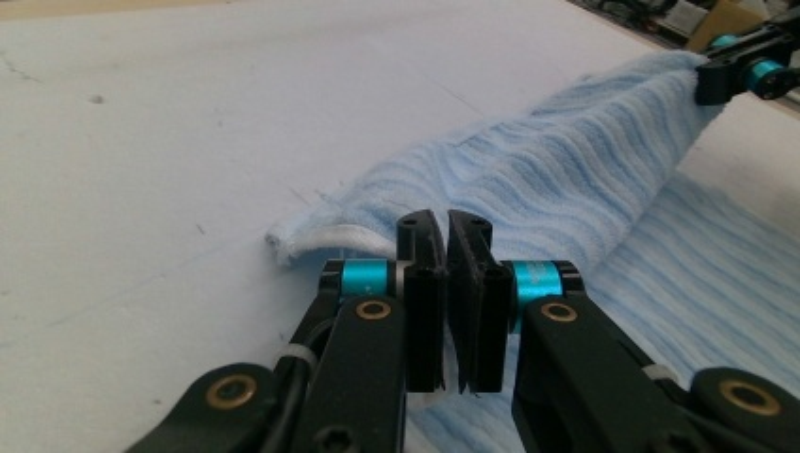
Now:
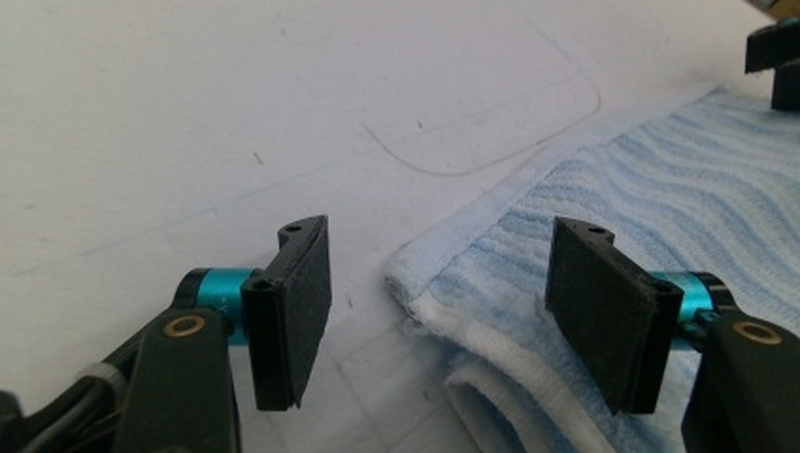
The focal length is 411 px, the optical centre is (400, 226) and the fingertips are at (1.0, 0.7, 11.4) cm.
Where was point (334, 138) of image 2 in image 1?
[267, 204]
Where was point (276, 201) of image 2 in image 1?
[216, 261]
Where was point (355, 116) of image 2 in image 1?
[284, 183]
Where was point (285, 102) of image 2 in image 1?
[223, 181]
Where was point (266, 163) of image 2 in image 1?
[208, 232]
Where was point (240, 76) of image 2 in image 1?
[184, 165]
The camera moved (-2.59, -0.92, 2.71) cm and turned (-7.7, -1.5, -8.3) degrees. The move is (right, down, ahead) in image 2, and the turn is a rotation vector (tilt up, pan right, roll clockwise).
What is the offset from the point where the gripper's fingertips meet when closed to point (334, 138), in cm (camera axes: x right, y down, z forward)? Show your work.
Match in image 1: (267, 204)
Lens distortion: small
Corrected for the turn = (267, 204) rotated by (7.7, 1.5, 8.3) degrees = (285, 130)
Disparity in x = 285 − 334 = -49 px
Pixels from centre = 285 − 400 = -115 px
Depth = (focal length × move right − pixels from centre × move ahead) / disparity = (411 × (-2.59) − (-115) × 2.71) / (-49) = (-1064.49 − (-311.65)) / (-49) = -752.84 / (-49) = 15.4 cm
Right of the camera = (x − centre x) × depth / focal length = (334 − 400) × 15.4 / 411 = -2.5 cm
Down from the camera = (y − centre y) × depth / focal length = (138 − 226) × 15.4 / 411 = -3.3 cm
From the fingertips = (right, down, depth) − fingertips = (-2.5, -3.3, 15.4) − (1.0, 0.7, 11.4) = (-3.5, -4.0, 4.0) cm
Between the fingers? no
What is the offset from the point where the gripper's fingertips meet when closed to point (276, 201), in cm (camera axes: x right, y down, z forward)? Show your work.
Match in image 1: (216, 261)
Lens distortion: small
Corrected for the turn = (216, 261) rotated by (7.7, 1.5, 8.3) degrees = (229, 180)
Disparity in x = 229 − 276 = -47 px
Pixels from centre = 229 − 400 = -171 px
Depth = (focal length × move right − pixels from centre × move ahead) / disparity = (411 × (-2.59) − (-171) × 2.71) / (-47) = (-1064.49 − (-463.41)) / (-47) = -601.08 / (-47) = 12.8 cm
Right of the camera = (x − centre x) × depth / focal length = (276 − 400) × 12.8 / 411 = -3.9 cm
Down from the camera = (y − centre y) × depth / focal length = (201 − 226) × 12.8 / 411 = -0.8 cm
From the fingertips = (right, down, depth) − fingertips = (-3.9, -0.8, 12.8) − (1.0, 0.7, 11.4) = (-4.9, -1.5, 1.4) cm
Between the fingers? no
